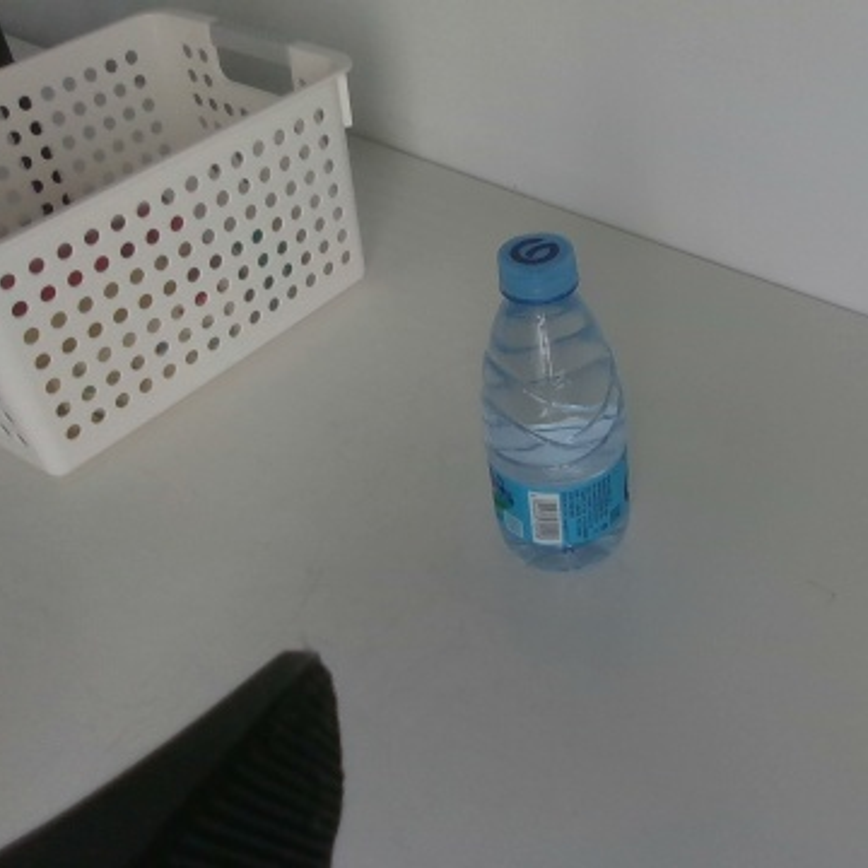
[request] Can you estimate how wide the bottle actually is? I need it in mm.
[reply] 63
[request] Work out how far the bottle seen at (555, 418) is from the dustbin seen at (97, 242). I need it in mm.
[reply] 256
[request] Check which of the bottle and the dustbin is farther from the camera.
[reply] dustbin
